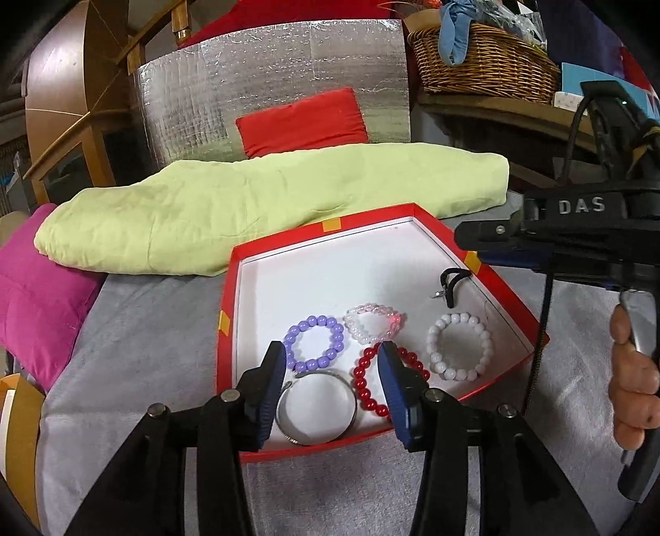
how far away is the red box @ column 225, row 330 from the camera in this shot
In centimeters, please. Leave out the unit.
22.1
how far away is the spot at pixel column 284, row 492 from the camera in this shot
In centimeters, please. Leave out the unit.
12.6
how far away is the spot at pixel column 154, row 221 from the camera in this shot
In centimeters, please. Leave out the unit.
28.9
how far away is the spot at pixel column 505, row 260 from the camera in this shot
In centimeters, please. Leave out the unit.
12.5
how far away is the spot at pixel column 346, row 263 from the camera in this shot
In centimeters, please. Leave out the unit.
30.1
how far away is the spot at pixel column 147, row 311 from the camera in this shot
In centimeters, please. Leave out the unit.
28.6
